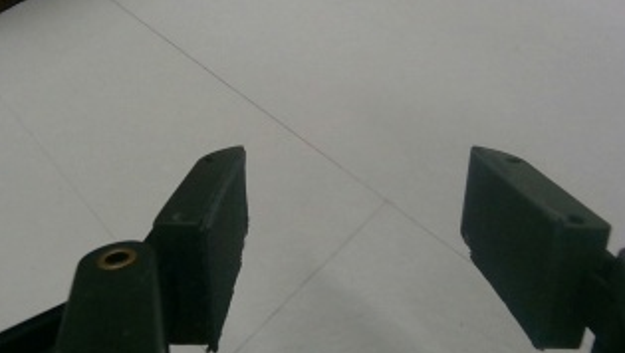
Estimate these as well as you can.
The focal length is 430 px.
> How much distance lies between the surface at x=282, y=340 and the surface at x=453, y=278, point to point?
Straight line: 6.8 centimeters.
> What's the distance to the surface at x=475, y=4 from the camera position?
Somewhere near 25.7 centimeters.
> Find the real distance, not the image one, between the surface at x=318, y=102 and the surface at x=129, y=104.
Close to 10.2 centimeters.
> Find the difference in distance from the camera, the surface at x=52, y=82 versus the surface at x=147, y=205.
I'd say 5.1 centimeters.
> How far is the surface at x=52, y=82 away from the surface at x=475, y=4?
They're about 25.5 centimeters apart.
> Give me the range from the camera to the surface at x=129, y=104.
Looks like 23.2 centimeters.
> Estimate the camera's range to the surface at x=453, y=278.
The depth is 16.6 centimeters.
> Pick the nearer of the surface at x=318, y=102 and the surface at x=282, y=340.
That's the surface at x=282, y=340.
